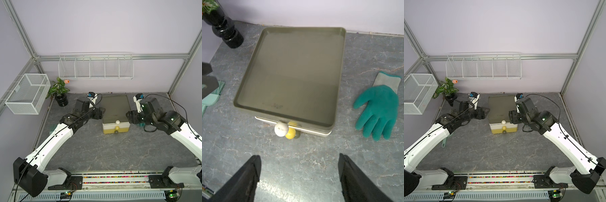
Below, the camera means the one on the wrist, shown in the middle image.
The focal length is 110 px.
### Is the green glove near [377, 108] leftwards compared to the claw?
No.

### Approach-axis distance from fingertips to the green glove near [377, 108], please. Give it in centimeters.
24.0

